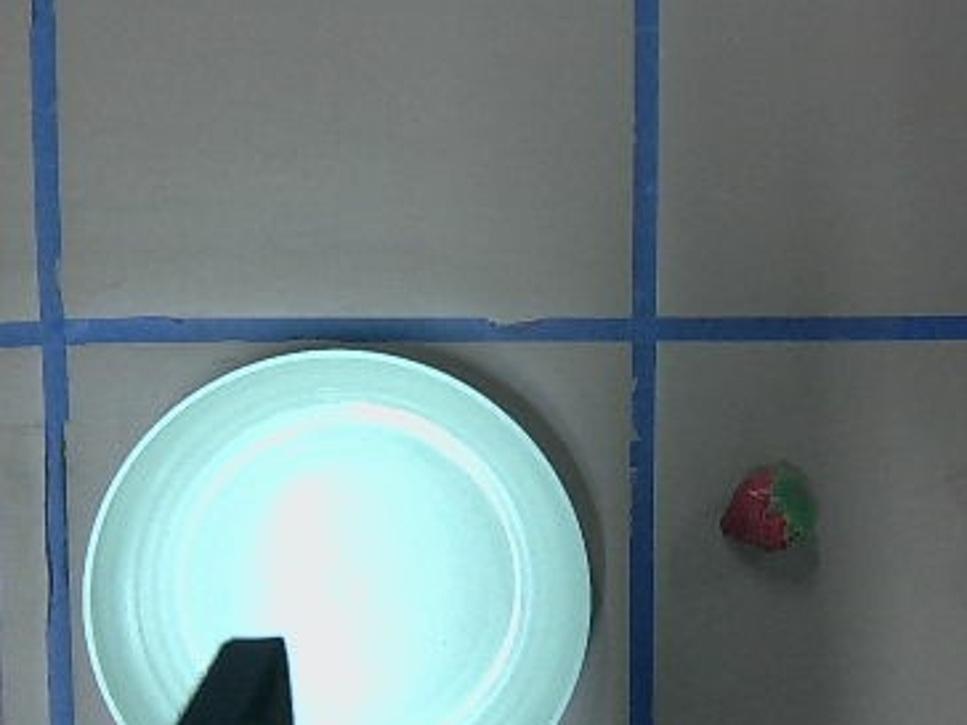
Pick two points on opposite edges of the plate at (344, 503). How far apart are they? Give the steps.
Physical size ≈ 19.9 cm
Edge pixels: (121, 468), (558, 714)
Size in pixels = √((558 - 121)² + (714 - 468)²) = 501 px
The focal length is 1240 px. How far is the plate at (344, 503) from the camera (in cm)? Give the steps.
Depth = focal length × physical size / size in pixels = 1240 × 19.9 / 501 = 49.3 cm
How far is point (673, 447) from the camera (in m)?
0.511
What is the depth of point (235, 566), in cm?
50.1
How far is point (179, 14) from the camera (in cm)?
49.3
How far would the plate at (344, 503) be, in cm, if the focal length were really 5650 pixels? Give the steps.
Depth = focal length × physical size / size in pixels = 5650 × 19.9 / 501 = 224.4 cm
